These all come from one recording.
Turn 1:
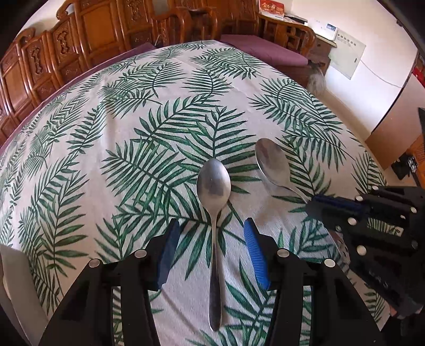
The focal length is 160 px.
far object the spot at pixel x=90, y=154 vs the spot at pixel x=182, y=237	the spot at pixel x=90, y=154
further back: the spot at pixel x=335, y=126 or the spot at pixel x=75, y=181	the spot at pixel x=335, y=126
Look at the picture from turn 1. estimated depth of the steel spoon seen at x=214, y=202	0.135 m
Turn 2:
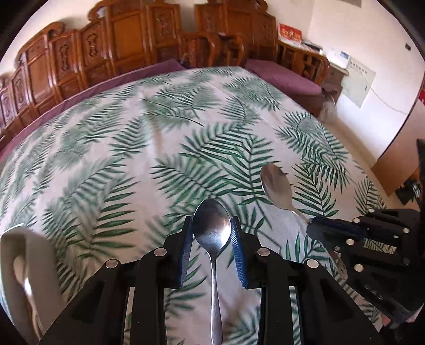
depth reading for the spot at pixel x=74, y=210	0.159 m
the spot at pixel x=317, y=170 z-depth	0.220 m
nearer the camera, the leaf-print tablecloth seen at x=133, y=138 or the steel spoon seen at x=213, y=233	the steel spoon
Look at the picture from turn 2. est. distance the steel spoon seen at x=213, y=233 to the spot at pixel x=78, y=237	0.169 m
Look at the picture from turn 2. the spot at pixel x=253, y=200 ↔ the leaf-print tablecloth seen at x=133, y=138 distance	0.206 m
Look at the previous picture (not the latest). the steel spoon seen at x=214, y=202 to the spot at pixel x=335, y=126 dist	0.243 m
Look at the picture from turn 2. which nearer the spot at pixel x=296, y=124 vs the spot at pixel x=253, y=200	the spot at pixel x=253, y=200
